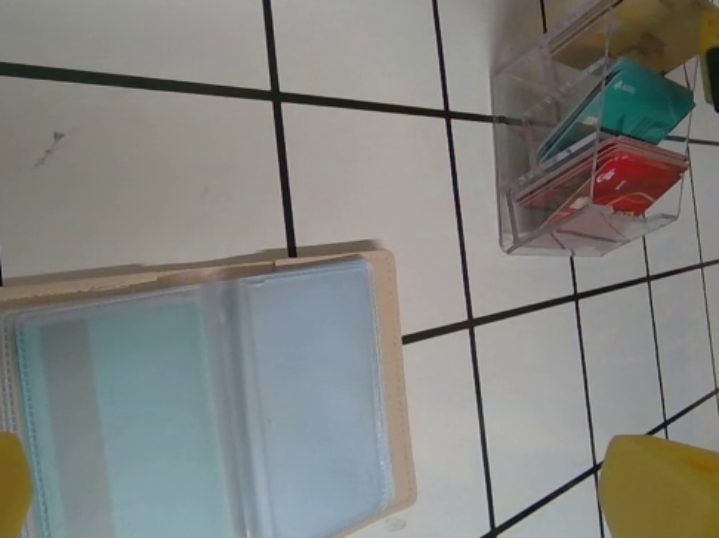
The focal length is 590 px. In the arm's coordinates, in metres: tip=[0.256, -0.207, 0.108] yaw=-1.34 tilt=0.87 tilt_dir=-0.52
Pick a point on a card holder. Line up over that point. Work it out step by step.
Card holder: pixel (176, 423)
Going straight down, the gripper lands at: (107, 403)
Gap right in the picture ≈ 0.021 m
Gap up in the picture ≈ -0.008 m
Picture right, in the arm's axes = (cos(yaw), sin(yaw)) = (cos(-1.34), sin(-1.34)) = (0.229, -0.973)
Picture up, in the arm's axes = (-sin(yaw), cos(yaw)) = (0.973, 0.229)
Move = gap right × picture right + gap up × picture up = 0.021 × (0.229, -0.973) + (-0.008) × (0.973, 0.229) = (-0.003, -0.022) m
Target = tip + move = (0.256, -0.207) + (-0.003, -0.022) = (0.253, -0.229) m
Distance to move = √((-0.003)² + (-0.022)²) = 0.022 m
Already lined up (within 0.02 m)? 0.022 ≥ 0.02, so no
